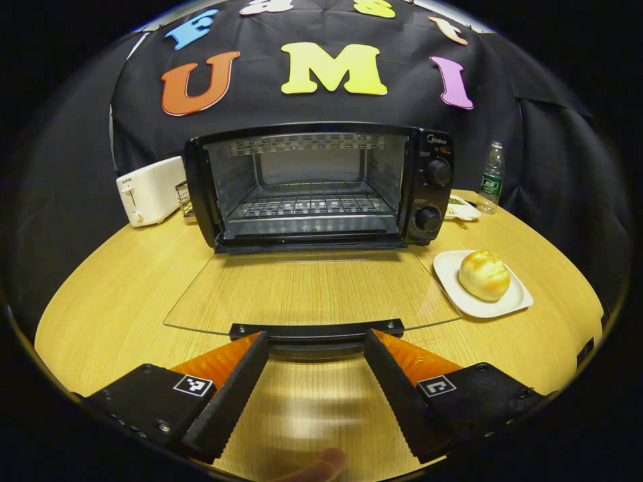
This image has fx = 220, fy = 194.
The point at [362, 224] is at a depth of 0.307m.
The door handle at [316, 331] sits 0.156m from the camera.
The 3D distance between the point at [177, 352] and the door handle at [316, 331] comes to 0.155m.
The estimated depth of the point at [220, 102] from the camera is 0.488m.
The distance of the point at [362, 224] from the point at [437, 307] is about 0.166m.
